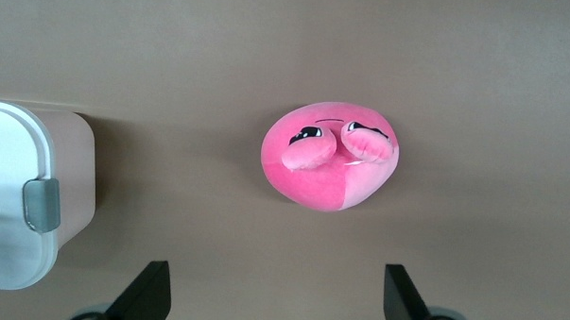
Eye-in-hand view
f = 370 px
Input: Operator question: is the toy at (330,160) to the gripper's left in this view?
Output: nope
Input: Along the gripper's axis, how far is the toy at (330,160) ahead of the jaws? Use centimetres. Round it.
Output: Approx. 25 centimetres.
